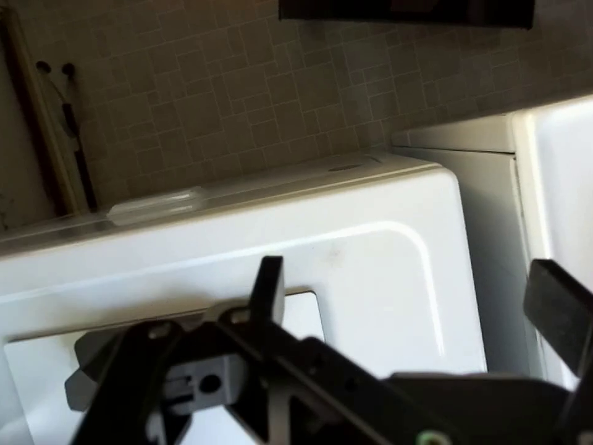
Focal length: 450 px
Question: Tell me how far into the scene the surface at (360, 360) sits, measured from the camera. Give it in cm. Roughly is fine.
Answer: approx. 41 centimetres

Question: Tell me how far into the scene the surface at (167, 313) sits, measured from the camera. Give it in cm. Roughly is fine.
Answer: approx. 42 centimetres

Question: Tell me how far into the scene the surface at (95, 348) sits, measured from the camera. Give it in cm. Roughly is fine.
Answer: approx. 41 centimetres

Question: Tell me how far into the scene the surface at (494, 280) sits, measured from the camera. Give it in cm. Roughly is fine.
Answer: approx. 53 centimetres

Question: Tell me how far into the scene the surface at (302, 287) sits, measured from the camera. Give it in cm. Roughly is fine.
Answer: approx. 41 centimetres

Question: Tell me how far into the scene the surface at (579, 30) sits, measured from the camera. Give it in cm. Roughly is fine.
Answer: approx. 119 centimetres

